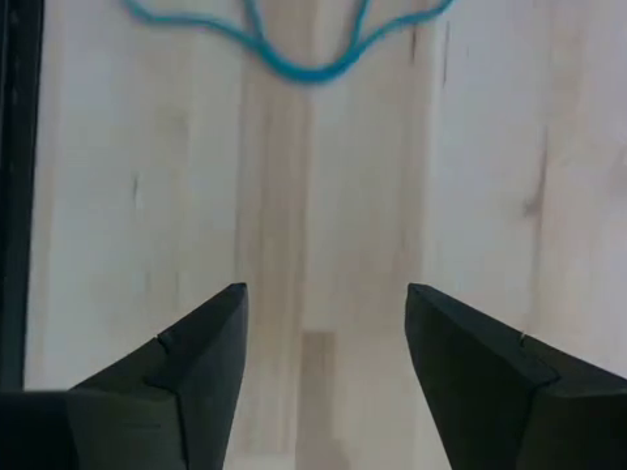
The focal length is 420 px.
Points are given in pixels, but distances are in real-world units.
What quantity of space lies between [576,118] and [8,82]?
0.208 meters

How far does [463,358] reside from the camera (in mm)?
80

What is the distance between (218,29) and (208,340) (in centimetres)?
12.2

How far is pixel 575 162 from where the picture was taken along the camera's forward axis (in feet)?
0.543

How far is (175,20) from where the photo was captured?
14.8 cm

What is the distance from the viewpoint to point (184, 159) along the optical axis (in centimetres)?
14.9

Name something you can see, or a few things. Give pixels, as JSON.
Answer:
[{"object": "teal band", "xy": [307, 73]}]

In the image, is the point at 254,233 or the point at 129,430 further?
the point at 254,233

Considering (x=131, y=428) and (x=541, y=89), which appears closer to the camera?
(x=131, y=428)

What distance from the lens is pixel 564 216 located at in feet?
0.542

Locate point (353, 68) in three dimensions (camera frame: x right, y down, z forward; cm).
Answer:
(1.4, -6.1, 15.6)

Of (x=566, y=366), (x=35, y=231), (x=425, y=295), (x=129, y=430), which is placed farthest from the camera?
(x=35, y=231)

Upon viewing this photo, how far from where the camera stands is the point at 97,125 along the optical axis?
14.6cm

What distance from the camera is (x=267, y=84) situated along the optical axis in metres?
0.152

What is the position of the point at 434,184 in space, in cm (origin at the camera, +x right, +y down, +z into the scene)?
(4.4, -1.9, 15.9)

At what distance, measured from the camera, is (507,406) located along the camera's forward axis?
0.067m

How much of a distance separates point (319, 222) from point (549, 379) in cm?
10.1
